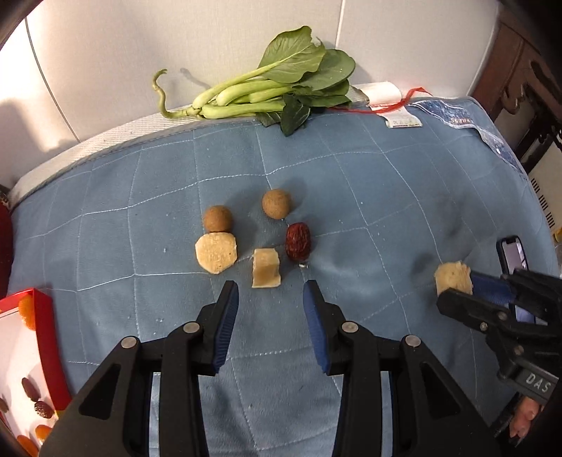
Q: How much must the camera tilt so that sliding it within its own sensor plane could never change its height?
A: about 25°
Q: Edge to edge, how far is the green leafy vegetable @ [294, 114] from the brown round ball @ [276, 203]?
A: about 79 mm
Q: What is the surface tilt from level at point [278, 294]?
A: about 0°
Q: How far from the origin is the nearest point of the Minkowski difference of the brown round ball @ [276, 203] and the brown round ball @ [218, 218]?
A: about 24 mm
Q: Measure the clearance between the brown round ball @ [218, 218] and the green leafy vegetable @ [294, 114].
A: about 104 mm
